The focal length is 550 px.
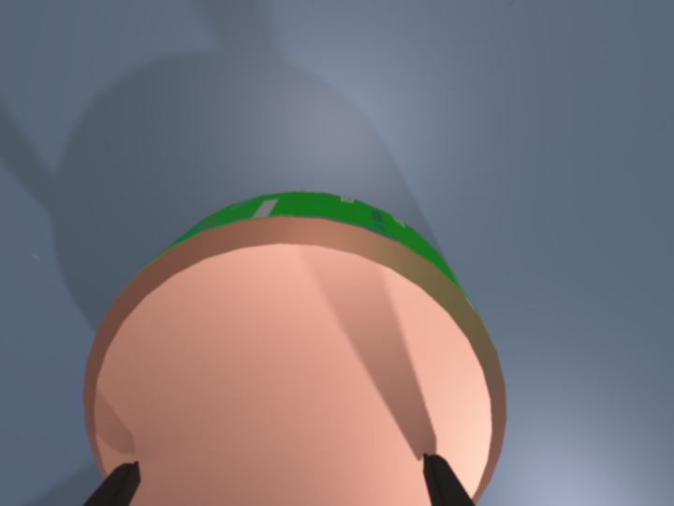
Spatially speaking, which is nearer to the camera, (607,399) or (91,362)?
(91,362)

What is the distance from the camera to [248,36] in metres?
0.119

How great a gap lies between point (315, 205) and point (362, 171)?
23 mm

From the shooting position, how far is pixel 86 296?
0.448 feet

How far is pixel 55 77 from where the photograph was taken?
0.122m

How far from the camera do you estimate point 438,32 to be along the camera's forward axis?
0.118 meters

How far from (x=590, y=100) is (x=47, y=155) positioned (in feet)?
0.407

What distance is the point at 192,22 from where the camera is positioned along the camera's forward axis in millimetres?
119

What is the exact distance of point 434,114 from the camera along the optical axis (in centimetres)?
12.3

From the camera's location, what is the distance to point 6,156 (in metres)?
0.127

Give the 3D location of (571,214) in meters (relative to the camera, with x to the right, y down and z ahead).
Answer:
(0.055, -0.009, 0.129)

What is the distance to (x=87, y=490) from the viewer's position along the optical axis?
0.500 feet

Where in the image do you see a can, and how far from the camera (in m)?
[294,364], 0.102 m

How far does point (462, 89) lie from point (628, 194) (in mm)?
46

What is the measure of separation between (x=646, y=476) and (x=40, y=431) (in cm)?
16.4

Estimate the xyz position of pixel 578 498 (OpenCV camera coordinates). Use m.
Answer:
(0.067, 0.068, 0.151)
